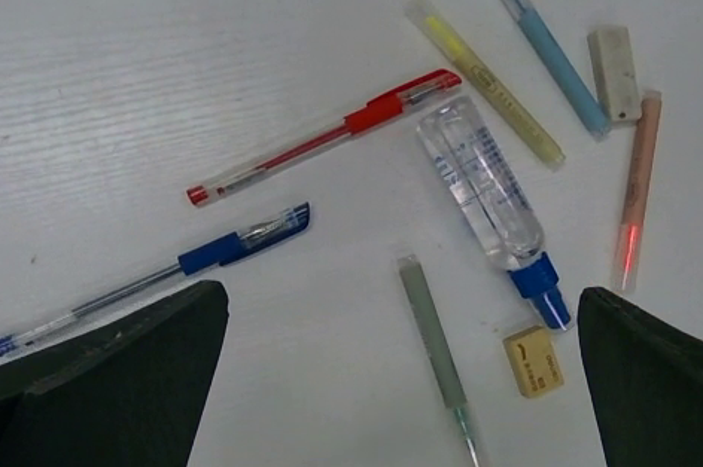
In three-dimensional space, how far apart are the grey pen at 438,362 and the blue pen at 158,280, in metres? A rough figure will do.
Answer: 0.14 m
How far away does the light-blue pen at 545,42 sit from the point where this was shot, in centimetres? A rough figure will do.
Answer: 32 cm
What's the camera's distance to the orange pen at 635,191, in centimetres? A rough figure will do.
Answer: 33 cm
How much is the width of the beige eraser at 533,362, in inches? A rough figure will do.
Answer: 1 in
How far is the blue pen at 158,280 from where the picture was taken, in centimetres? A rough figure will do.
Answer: 27 cm
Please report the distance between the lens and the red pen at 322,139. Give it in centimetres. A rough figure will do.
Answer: 29 cm
